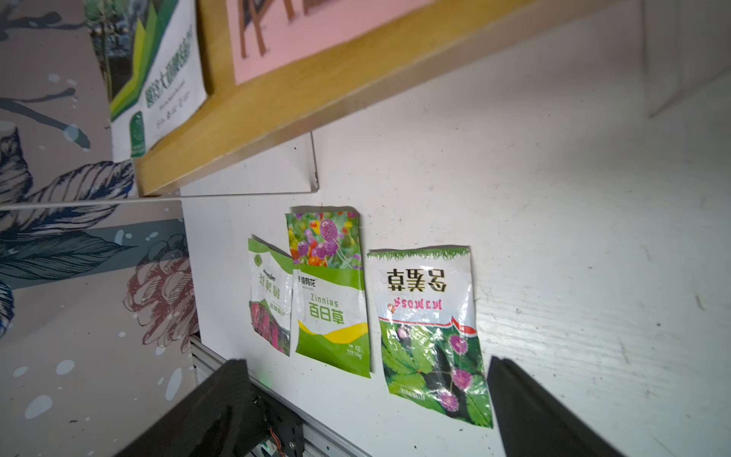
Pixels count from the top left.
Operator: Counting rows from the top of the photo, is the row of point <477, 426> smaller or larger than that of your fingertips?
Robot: larger
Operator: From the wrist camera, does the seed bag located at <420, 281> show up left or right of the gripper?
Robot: right
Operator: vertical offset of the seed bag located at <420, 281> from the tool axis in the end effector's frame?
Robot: down: 0.062m
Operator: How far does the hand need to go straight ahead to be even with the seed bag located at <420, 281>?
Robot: about 0.131m
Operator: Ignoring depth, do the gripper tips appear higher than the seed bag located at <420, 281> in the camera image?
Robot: no
